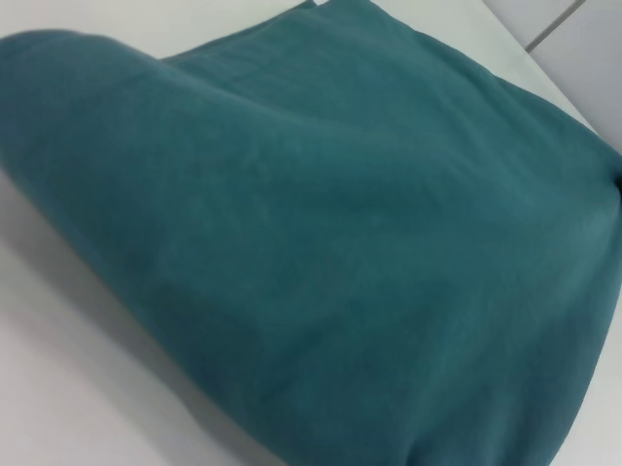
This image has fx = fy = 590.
I want to know how far the point at (215,446) is from the camera. Answer in a sentence. Answer: The distance between the camera and the point at (215,446) comes out to 18.3 cm.
I'm wondering how far the point at (557,41) is from the point at (488,51). Answer in a sentence. Answer: From the point at (488,51) to the point at (557,41) it is 11.0 cm.
Is the camera more than 8 cm away from the point at (43,329)? True or false? Answer: True
